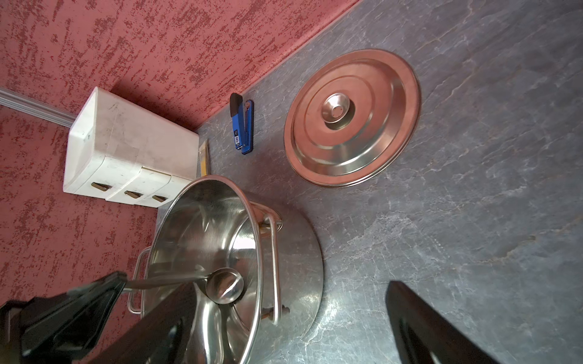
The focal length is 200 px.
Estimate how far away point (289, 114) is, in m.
0.476
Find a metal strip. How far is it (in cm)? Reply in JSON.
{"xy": [61, 118], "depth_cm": 64.5}
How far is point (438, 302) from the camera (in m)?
0.250
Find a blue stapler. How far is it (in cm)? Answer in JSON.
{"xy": [241, 110], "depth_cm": 53.8}
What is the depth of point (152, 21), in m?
0.461
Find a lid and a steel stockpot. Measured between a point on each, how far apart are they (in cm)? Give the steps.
Lid: at (351, 122), depth ≈ 36.2 cm
Steel stockpot: at (219, 229), depth ≈ 44.4 cm
Offset in the image plane ≈ 32.6 cm
Depth offset = 44.4 - 36.2 = 8.2 cm
Total distance = sqrt(offset in the image plane^2 + depth offset^2) = sqrt(32.6^2 + 8.2^2) = 33.6 cm
